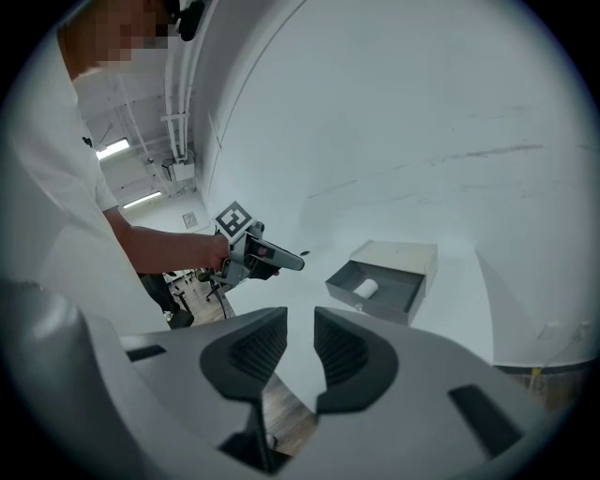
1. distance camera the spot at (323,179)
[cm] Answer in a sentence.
The distance from the camera to the spot at (323,179) is 62.0 centimeters.
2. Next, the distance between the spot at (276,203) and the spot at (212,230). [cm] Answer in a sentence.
The vector from the spot at (276,203) to the spot at (212,230) has a length of 420.9 centimeters.
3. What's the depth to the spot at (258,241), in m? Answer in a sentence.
The camera is separated from the spot at (258,241) by 0.251 meters.
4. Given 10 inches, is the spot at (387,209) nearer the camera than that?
No
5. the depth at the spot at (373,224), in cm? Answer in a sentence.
The spot at (373,224) has a depth from the camera of 54.0 centimeters.
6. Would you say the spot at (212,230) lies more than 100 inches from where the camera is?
Yes
